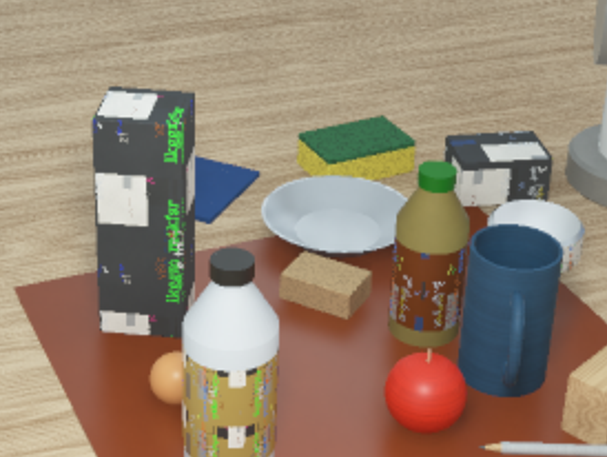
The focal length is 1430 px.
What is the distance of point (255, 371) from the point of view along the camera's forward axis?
0.967 m

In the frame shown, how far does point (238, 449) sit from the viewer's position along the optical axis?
0.995 meters

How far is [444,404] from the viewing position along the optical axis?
104.1 centimetres

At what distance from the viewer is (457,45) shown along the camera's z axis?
5.648ft

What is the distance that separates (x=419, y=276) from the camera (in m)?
1.136

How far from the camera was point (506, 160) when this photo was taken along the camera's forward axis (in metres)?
1.355

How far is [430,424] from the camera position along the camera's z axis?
1.047 m

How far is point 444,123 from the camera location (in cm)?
153.5

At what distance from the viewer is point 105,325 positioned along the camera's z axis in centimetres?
116.6
